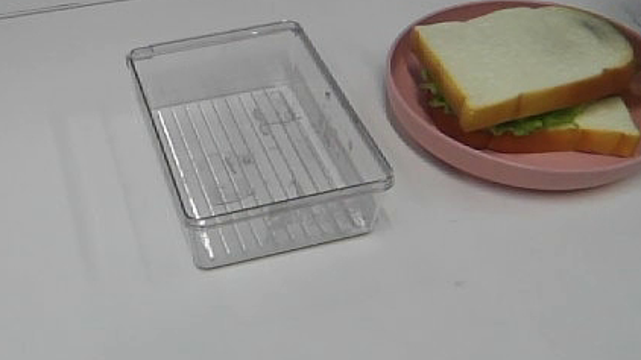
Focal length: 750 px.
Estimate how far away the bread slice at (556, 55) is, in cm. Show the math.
Physical size ≈ 14.1 cm
Opposite edges: (434, 80), (628, 41)
Size in pixels = √((628 - 434)² + (80 - 41)²) = 198 px
Depth = focal length · physical size / size in pixels = 750 · 14.1 / 198 = 53.4 cm
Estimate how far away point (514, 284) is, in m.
0.461
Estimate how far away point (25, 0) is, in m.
0.686
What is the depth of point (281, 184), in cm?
52.3
